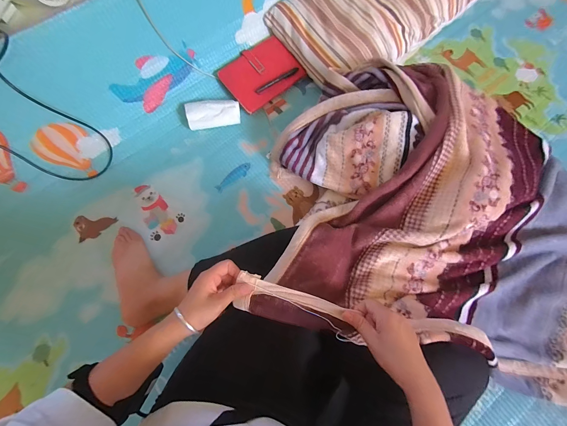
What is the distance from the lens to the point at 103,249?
2.147ft

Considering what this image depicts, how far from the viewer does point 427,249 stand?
0.53 metres

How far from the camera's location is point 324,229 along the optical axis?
526 mm

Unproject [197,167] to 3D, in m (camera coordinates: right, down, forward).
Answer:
(-0.227, -0.119, 0.714)

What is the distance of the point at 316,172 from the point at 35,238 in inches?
27.76

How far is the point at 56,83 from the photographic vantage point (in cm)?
55.6

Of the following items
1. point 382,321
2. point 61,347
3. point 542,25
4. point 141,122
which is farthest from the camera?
point 542,25

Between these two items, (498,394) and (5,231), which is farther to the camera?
(5,231)

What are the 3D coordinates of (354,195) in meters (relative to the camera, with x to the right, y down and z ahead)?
(0.164, -0.041, 0.624)

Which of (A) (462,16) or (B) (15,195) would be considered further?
(A) (462,16)

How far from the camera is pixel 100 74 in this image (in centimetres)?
61.3

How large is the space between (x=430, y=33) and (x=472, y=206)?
0.58 metres

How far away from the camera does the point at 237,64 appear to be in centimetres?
73.5

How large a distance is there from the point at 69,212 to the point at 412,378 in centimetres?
80.4

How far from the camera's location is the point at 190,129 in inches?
28.51

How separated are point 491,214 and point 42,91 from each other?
35.86 inches

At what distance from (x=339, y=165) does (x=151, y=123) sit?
51.6 centimetres

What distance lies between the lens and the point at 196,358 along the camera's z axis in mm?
453

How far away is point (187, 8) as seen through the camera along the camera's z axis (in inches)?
24.90

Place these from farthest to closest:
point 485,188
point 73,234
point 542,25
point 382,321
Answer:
point 542,25 → point 73,234 → point 485,188 → point 382,321

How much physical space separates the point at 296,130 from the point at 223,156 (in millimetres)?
208

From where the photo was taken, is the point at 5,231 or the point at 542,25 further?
the point at 542,25

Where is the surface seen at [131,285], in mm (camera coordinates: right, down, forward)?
(-315, 149, 560)
